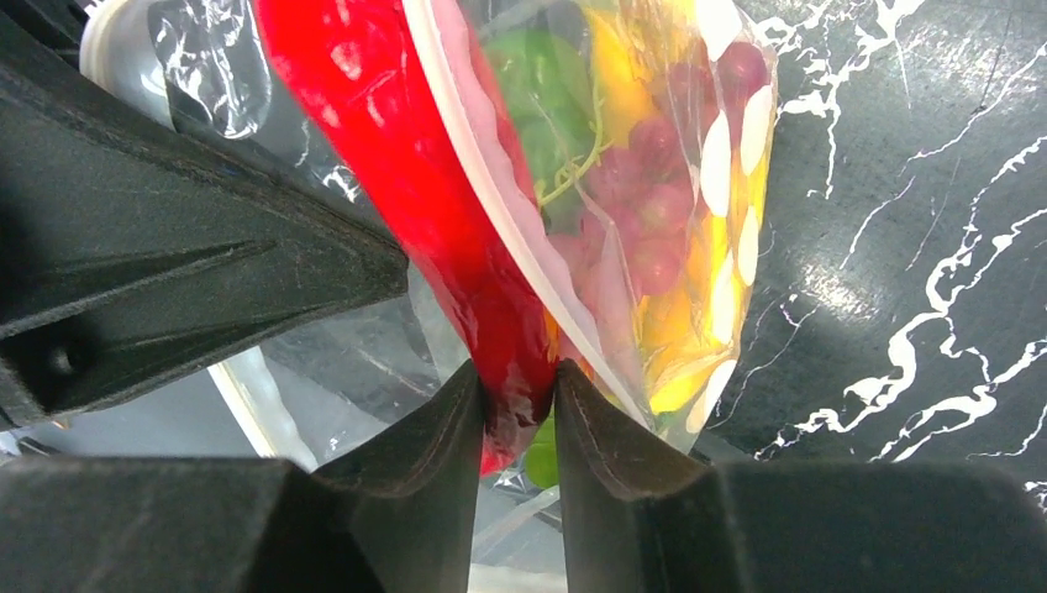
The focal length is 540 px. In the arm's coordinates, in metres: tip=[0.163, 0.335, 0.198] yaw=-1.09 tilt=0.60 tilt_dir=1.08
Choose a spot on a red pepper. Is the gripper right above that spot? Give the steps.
Red pepper: pixel (343, 54)
Spot straight below the gripper: (517, 370)
Error right in the picture ~ -0.021 m
Error up in the picture ~ 0.080 m
Picture right, in the arm's axes = (cos(yaw), sin(yaw)) = (cos(-1.09), sin(-1.09)) = (0.462, -0.887)
Picture up, in the arm's axes = (-sin(yaw), cos(yaw)) = (0.887, 0.462)
Move = error right * picture right + error up * picture up = -0.021 * (0.462, -0.887) + 0.080 * (0.887, 0.462) = (0.061, 0.056) m
Target = tip + move = (0.163, 0.335) + (0.061, 0.056) = (0.224, 0.391) m
Length of the move = sqrt(0.061**2 + 0.056**2) = 0.083 m
Lined up (within 0.02 m)? 0.083 >= 0.02, so no
